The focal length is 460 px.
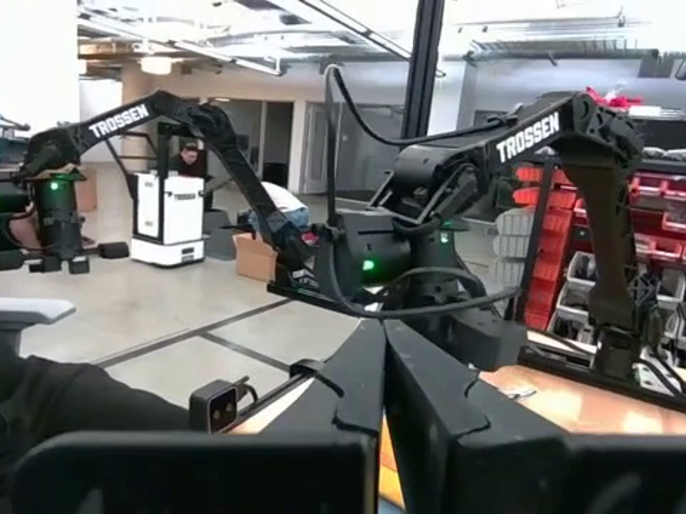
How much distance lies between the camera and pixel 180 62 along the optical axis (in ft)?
15.98

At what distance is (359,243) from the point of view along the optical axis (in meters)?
0.36

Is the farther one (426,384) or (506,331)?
(506,331)

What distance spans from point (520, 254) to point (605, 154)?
1932 mm

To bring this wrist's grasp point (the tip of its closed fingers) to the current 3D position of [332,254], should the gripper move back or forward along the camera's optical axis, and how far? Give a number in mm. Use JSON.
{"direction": "forward", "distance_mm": 271}

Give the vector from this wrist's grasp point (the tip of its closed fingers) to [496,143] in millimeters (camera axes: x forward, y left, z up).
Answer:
(309, -130, 121)

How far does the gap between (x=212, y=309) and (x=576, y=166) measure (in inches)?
96.74

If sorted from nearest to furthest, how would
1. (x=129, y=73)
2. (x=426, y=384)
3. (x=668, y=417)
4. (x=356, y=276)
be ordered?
1. (x=426, y=384)
2. (x=356, y=276)
3. (x=668, y=417)
4. (x=129, y=73)

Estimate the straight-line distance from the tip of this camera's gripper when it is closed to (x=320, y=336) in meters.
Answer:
2.46

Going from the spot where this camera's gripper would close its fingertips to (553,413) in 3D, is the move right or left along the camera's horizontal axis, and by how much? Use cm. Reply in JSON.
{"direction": "right", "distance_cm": 25.1}

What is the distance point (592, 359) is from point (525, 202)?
70.99 inches

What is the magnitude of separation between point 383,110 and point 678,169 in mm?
3080

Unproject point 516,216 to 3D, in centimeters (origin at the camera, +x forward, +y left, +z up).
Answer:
(239.0, -89.2, 21.0)

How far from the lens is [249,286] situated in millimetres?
3209

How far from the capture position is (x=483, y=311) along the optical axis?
0.40 m

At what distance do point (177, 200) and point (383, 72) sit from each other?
2.41 m

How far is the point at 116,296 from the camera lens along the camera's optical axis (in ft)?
9.04

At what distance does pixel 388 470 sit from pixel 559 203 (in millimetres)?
2072

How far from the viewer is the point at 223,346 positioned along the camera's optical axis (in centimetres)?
227.9

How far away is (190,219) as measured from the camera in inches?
134.40

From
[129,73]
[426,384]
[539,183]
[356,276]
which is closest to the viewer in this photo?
[426,384]

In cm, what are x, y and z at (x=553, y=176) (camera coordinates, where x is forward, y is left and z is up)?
(223.2, -101.3, 38.9)

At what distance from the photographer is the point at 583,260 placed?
6.916 ft

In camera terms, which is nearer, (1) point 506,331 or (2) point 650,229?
(1) point 506,331

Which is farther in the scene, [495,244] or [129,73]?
[129,73]

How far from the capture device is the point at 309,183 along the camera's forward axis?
471.3 centimetres

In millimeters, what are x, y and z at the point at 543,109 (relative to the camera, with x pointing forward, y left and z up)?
(459, -199, 147)
